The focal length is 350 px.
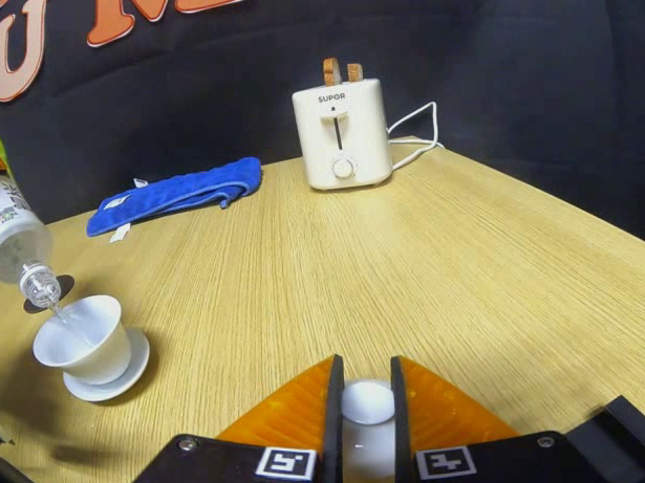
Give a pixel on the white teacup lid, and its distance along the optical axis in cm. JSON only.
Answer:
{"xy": [367, 404], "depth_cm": 11.9}

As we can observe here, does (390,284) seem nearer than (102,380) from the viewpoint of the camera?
No

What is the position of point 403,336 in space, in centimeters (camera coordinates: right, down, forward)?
(5.2, 7.2, 21.0)

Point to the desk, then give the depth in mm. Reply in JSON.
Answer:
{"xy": [423, 269], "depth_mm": 278}

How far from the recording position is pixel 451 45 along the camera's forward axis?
634 millimetres

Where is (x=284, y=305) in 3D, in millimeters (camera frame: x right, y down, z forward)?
(-32, 60, 271)

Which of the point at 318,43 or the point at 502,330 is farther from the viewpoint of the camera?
the point at 318,43

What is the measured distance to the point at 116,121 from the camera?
0.612 meters

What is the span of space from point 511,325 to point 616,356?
3.13 inches

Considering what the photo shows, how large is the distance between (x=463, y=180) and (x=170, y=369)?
0.448 meters

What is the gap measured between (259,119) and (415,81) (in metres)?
0.379

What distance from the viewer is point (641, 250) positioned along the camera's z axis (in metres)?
0.206

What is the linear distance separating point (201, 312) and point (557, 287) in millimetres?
294

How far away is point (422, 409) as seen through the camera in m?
0.103

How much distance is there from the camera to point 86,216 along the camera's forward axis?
695mm

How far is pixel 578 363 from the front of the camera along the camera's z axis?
14.3 cm

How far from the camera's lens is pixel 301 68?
62.7 centimetres

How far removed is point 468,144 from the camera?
76.4cm

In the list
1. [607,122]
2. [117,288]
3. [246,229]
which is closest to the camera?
[117,288]
